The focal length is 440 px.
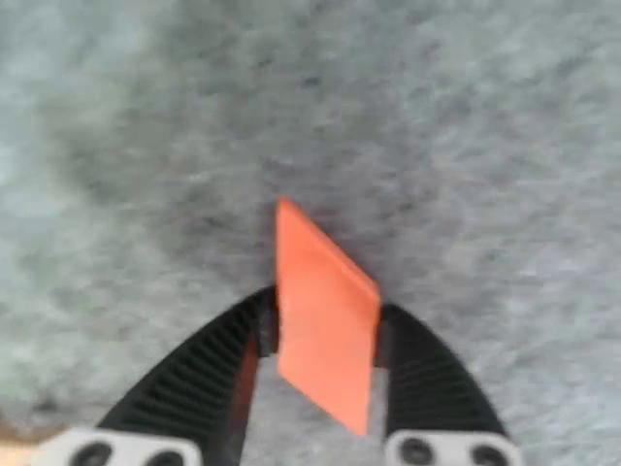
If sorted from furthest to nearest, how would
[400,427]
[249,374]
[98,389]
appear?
[98,389], [249,374], [400,427]

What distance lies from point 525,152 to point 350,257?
0.143 feet

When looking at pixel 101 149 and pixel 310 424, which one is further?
pixel 310 424

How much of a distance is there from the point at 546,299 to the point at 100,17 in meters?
0.11

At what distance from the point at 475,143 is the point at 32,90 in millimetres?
92

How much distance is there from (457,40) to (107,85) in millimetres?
70

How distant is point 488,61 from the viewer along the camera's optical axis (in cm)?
8.4

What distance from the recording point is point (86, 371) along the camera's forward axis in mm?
124

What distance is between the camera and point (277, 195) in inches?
3.94

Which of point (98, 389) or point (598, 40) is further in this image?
point (98, 389)

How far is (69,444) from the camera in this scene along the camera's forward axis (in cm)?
7.3

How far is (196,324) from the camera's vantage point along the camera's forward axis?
11.7cm

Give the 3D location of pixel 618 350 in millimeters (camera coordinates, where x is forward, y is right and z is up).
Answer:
(110, 78, -31)

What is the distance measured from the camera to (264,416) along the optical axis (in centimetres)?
12.7

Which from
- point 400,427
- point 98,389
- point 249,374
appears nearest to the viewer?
point 400,427

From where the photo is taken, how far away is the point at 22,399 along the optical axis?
131 mm

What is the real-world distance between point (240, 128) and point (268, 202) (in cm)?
1.8

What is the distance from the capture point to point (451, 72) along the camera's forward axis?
0.278 feet

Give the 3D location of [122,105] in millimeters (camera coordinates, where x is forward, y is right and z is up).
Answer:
(92, -38, 26)

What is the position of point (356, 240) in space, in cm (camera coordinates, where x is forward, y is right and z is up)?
(10.2, 1.2, -0.3)

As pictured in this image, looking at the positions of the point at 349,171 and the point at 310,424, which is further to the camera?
the point at 310,424

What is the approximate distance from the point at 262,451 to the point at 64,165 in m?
0.10

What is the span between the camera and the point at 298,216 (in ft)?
0.34
